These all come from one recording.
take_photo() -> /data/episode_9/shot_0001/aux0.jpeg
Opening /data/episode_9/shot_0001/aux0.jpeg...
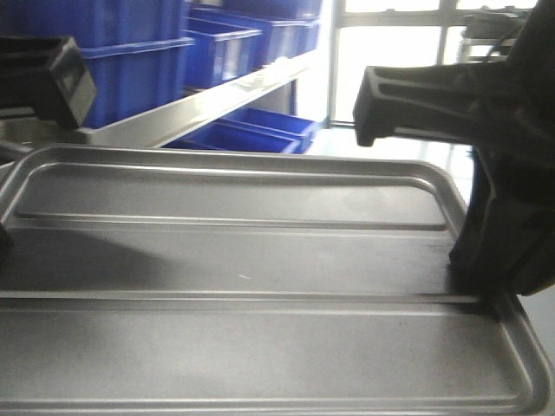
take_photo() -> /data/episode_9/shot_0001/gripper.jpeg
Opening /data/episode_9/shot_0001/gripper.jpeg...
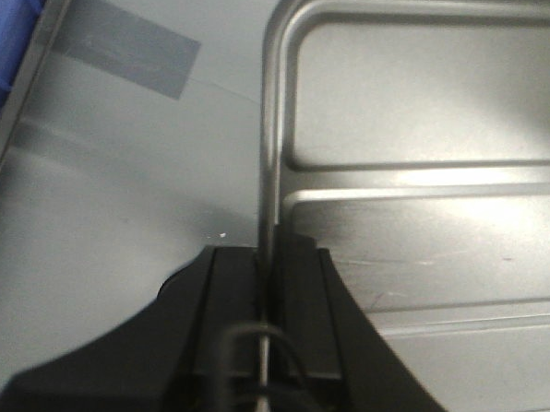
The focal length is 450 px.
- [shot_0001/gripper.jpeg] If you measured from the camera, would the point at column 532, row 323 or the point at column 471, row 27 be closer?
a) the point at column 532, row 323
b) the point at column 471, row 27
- b)
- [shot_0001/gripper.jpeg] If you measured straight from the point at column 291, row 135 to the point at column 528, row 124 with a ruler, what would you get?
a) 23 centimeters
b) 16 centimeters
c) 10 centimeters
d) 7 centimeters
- d)
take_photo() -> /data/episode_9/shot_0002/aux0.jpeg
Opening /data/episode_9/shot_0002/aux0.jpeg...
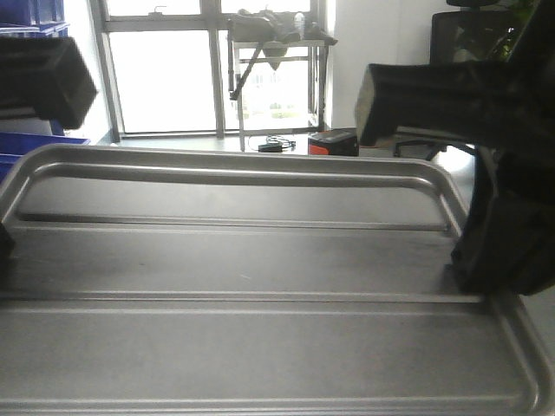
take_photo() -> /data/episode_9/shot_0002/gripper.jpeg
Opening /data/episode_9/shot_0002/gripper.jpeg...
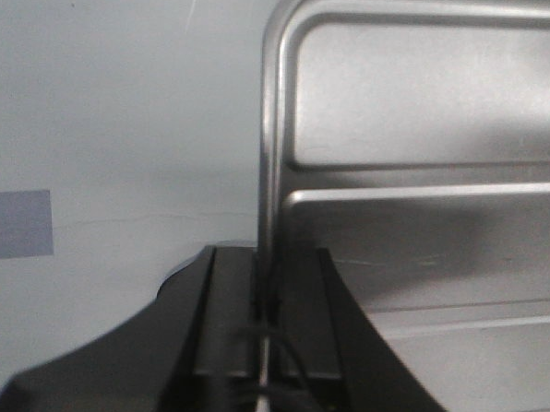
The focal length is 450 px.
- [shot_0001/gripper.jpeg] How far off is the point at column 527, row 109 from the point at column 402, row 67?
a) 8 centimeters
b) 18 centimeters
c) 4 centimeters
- c)
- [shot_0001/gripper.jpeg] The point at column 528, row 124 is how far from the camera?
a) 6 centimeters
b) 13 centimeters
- b)
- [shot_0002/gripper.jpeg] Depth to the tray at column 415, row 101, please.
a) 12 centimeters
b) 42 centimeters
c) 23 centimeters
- a)
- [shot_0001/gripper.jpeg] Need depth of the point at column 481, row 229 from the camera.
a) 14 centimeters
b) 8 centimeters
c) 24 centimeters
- a)
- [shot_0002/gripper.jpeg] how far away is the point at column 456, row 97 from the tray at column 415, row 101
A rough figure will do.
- 1 centimeter
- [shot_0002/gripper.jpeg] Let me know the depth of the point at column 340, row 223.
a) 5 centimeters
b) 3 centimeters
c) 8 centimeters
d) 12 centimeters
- d)
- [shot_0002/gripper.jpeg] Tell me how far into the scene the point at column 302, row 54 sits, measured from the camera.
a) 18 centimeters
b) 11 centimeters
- b)
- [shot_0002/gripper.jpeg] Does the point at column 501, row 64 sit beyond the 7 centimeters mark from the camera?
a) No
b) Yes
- b)
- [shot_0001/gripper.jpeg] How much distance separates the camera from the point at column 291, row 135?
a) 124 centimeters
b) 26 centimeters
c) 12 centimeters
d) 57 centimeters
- c)
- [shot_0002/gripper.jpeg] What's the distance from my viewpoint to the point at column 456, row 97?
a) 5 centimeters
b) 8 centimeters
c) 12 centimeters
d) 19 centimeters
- c)
